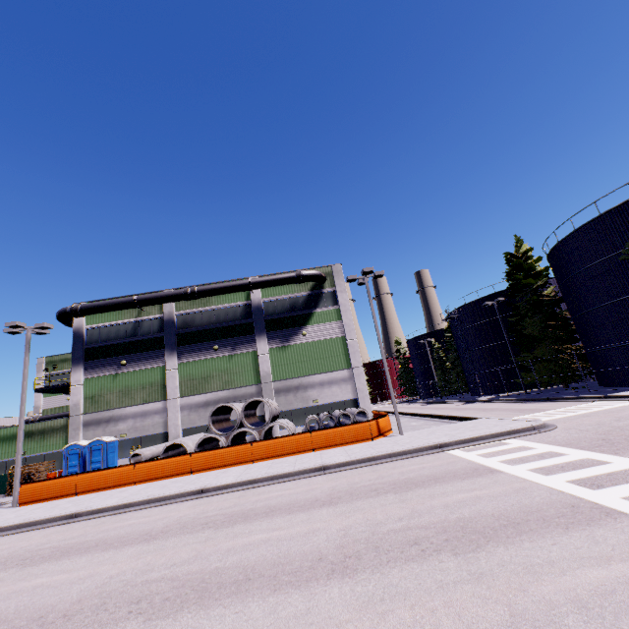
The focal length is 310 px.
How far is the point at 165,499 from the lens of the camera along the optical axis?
12.7 metres

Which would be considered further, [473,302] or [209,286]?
[473,302]

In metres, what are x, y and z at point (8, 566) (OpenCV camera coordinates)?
(-8.22, 6.77, 8.45)

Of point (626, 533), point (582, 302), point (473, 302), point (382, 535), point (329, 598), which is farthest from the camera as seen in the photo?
point (473, 302)

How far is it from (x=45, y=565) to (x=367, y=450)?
37.9 ft

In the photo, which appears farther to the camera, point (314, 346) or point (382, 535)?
point (314, 346)

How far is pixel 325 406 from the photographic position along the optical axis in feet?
88.6

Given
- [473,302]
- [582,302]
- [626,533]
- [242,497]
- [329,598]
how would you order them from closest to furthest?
1. [329,598]
2. [626,533]
3. [242,497]
4. [582,302]
5. [473,302]

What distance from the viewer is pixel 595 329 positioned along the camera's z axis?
2484cm

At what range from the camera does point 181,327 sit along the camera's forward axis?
94.2 ft

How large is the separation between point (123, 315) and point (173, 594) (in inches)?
1107

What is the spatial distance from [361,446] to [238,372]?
14572 millimetres

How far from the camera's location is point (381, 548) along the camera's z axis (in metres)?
5.81

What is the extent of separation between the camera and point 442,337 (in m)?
59.4

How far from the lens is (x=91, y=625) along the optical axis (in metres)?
5.01

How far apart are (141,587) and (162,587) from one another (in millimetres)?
522

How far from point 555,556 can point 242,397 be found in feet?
80.7

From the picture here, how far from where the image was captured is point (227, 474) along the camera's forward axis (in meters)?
15.1

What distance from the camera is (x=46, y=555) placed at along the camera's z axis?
8.77 m

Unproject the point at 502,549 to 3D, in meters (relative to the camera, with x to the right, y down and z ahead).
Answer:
(3.04, 3.80, 5.08)

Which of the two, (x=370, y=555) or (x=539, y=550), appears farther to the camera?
(x=370, y=555)

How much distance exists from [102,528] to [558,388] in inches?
1494

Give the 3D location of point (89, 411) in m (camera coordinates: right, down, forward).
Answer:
(-18.90, 8.15, 26.47)
